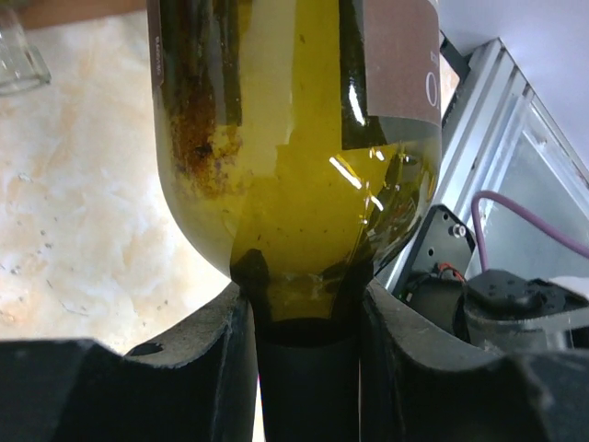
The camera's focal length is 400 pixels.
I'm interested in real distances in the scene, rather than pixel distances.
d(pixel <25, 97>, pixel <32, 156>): 3.3 cm
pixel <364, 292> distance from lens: 11.1 cm
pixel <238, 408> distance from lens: 9.4 cm
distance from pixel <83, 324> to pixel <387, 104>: 22.7 cm
